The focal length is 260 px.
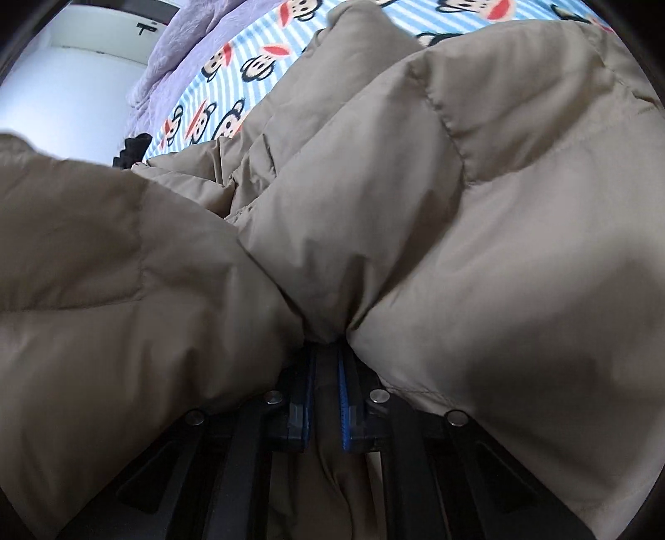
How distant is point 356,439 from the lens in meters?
0.068

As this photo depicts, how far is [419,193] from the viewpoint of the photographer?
0.271 feet

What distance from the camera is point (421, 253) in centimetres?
8.9

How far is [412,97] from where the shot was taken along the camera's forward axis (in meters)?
0.075
